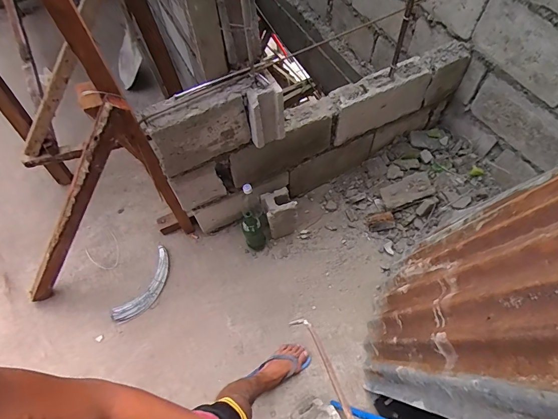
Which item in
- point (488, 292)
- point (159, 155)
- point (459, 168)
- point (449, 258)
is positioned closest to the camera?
point (488, 292)

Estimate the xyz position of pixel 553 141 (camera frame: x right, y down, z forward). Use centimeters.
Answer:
(95.1, -23.7, 122.1)

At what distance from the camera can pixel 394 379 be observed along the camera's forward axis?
0.957m

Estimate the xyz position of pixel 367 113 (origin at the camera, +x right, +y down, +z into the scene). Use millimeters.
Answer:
(339, -368, 1342)

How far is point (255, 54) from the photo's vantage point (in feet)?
3.305

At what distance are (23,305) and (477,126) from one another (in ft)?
6.742

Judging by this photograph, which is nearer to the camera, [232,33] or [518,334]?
[518,334]

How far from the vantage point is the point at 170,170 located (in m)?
1.134

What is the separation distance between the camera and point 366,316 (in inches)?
50.72

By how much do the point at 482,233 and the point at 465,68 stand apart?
0.934 m

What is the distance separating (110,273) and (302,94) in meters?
1.863

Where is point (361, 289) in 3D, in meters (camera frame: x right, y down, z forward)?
(0.318, 0.308, 1.350)

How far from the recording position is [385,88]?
130.1 centimetres

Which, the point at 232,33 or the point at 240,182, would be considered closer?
the point at 232,33

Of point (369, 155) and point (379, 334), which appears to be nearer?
point (379, 334)

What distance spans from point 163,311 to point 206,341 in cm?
22.4

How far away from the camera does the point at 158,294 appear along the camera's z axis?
1.439m

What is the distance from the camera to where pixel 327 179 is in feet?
5.234

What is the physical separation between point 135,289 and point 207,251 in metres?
0.332

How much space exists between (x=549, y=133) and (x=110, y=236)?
181.3 centimetres

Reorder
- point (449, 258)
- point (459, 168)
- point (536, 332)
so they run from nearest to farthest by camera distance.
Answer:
1. point (536, 332)
2. point (449, 258)
3. point (459, 168)

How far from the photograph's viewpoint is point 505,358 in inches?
22.26

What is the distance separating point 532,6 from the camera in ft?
3.664
